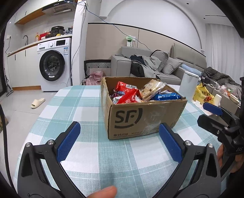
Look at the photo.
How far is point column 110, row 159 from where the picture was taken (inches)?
7.4 inches.
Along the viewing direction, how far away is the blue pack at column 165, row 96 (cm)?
23.8 centimeters.
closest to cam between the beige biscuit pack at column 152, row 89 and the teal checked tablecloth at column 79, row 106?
The beige biscuit pack.
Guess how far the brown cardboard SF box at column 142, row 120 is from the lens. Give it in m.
0.219 meters.
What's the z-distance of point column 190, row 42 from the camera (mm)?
2300 millimeters.
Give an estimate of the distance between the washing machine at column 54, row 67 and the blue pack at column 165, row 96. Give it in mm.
1869 millimeters.
